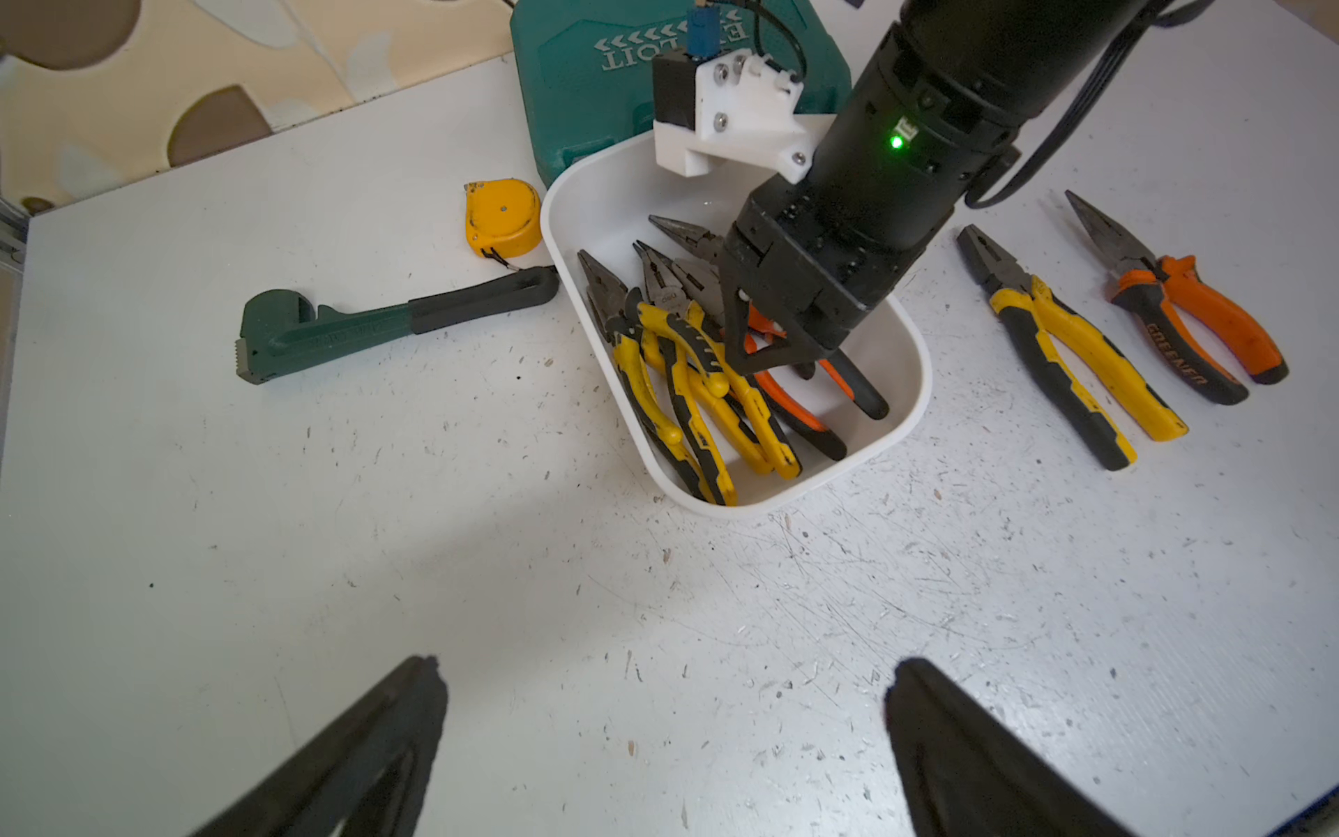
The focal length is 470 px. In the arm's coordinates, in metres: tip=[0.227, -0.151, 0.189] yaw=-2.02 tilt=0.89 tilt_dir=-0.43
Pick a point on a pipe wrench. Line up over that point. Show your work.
Pipe wrench: at (348, 322)
Going straight down, the gripper lands at: (677, 654)
Gap right in the image ≈ -0.231 m
Gap up in the image ≈ 0.201 m
Image right, in the arm's axes = (cos(yaw), sin(yaw)) = (cos(-2.02), sin(-2.02)) = (-0.434, -0.901)
Image up, in the arm's axes = (-sin(yaw), cos(yaw)) = (0.901, -0.434)
Move = gap right × image right + gap up × image up = -0.231 × (-0.434, -0.901) + 0.201 × (0.901, -0.434) = (0.281, 0.121) m
Goal = tip + move = (0.227, -0.151) + (0.281, 0.121) = (0.508, -0.030) m
Distance to move = √(0.281² + 0.121²) = 0.306 m
Already lined up (within 0.02 m)? 0.306 ≥ 0.02, so no
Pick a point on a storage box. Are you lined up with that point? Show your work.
Storage box: at (905, 348)
Going straight down, the gripper lands at: (677, 654)
Gap right in the image ≈ 0.128 m
Gap up in the image ≈ 0.143 m
Image right, in the arm's axes = (cos(yaw), sin(yaw)) = (cos(-2.02), sin(-2.02)) = (-0.434, -0.901)
Image up, in the arm's axes = (-sin(yaw), cos(yaw)) = (0.901, -0.434)
Move = gap right × image right + gap up × image up = 0.128 × (-0.434, -0.901) + 0.143 × (0.901, -0.434) = (0.073, -0.177) m
Goal = tip + move = (0.227, -0.151) + (0.073, -0.177) = (0.300, -0.328) m
Distance to move = √(0.073² + (-0.177)²) = 0.191 m
Lined up (within 0.02 m)? 0.191 ≥ 0.02, so no
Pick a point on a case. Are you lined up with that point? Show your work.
Case: at (579, 94)
Going straight down, the gripper lands at: (677, 654)
Gap right in the image ≈ -0.068 m
Gap up in the image ≈ 0.357 m
Image right, in the arm's axes = (cos(yaw), sin(yaw)) = (cos(-2.02), sin(-2.02)) = (-0.434, -0.901)
Image up, in the arm's axes = (-sin(yaw), cos(yaw)) = (0.901, -0.434)
Move = gap right × image right + gap up × image up = -0.068 × (-0.434, -0.901) + 0.357 × (0.901, -0.434) = (0.351, -0.094) m
Goal = tip + move = (0.227, -0.151) + (0.351, -0.094) = (0.578, -0.245) m
Distance to move = √(0.351² + (-0.094)²) = 0.363 m
Lined up (within 0.02 m)? 0.363 ≥ 0.02, so no
